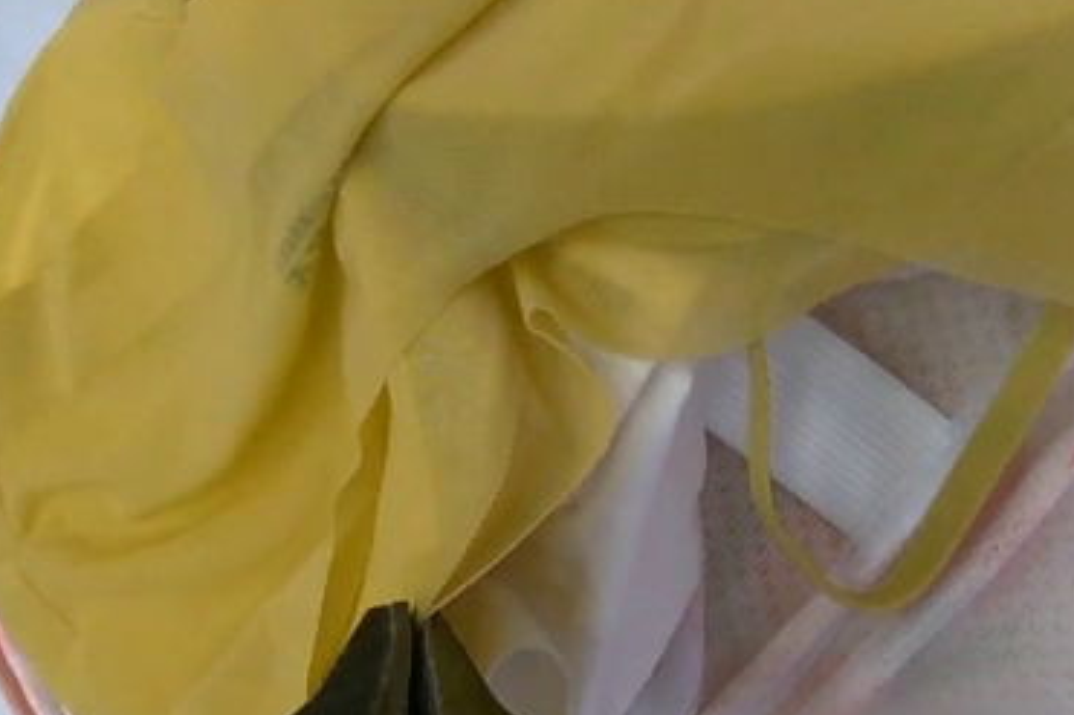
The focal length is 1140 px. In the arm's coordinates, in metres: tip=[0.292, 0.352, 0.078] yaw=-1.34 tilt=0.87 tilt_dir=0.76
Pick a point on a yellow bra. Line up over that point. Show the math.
Yellow bra: at (438, 470)
Where the gripper would land: (473, 572)
Offset right in the picture ~ 0.006 m, ignoring height (the point only appears left of the landing spot because of the viewpoint)
Offset up in the picture ~ 0.018 m
Picture right, in the arm's axes = (cos(yaw), sin(yaw)) = (cos(-1.34), sin(-1.34)) = (0.229, -0.973)
Picture up, in the arm's axes = (-sin(yaw), cos(yaw)) = (0.973, 0.229)
Move = offset right * picture right + offset up * picture up = 0.006 * (0.229, -0.973) + 0.018 * (0.973, 0.229) = (0.019, -0.002) m
Goal = tip + move = (0.292, 0.352) + (0.019, -0.002) = (0.311, 0.350) m
Distance to move = sqrt(0.019**2 + (-0.002)**2) = 0.019 m
Lined up to begin with (within 0.02 m)? 0.019 < 0.02, so yes
